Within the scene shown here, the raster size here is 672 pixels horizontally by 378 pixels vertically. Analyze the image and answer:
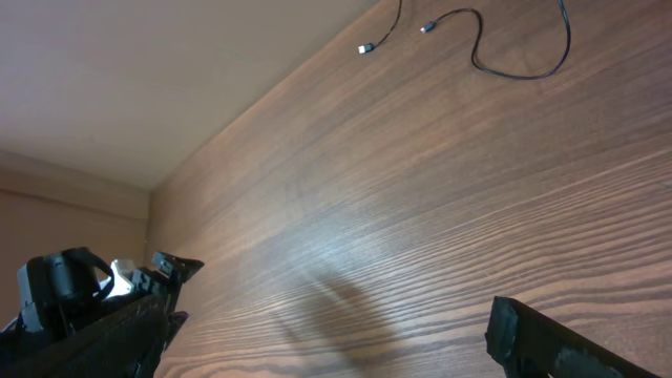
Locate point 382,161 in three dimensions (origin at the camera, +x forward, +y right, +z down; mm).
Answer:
(587, 86, -47)

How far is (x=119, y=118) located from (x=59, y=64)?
17.7 centimetres

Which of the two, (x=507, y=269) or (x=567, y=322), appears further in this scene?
(x=507, y=269)

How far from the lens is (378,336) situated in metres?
0.506

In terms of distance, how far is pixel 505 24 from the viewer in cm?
51.2

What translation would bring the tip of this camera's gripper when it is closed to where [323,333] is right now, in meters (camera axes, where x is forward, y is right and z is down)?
(0.472, -0.014, 0.207)

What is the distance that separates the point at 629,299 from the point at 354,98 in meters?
0.510

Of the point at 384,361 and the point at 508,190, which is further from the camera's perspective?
the point at 384,361

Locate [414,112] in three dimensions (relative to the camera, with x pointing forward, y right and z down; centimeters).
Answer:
(57.3, 13.8, -12.7)

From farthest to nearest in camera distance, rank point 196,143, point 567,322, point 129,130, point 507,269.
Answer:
point 196,143
point 129,130
point 507,269
point 567,322

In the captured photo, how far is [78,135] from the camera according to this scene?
88.4cm

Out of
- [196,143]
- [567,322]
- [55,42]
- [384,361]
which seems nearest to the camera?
[567,322]

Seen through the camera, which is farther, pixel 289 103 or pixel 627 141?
pixel 289 103

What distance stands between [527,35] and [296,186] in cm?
47.1

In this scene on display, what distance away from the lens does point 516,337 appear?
8.3 centimetres

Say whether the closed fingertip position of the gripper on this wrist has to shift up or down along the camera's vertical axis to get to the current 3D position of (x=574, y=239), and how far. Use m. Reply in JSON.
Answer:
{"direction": "down", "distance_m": 0.024}

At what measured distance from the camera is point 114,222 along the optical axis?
102.7 cm

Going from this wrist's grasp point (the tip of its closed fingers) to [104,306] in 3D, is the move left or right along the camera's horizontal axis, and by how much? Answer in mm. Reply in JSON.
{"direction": "left", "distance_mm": 283}

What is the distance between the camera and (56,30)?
646mm

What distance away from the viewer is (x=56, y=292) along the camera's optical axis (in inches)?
15.20

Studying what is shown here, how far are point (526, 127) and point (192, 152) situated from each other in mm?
897

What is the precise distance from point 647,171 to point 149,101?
3.095 feet

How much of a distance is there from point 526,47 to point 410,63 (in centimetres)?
18.8

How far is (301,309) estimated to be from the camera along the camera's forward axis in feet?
2.001

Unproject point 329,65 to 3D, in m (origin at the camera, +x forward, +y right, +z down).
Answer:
(0.746, -0.007, -0.269)

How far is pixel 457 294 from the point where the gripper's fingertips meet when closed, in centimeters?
40.9

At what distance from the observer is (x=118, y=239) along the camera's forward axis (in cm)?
100.9
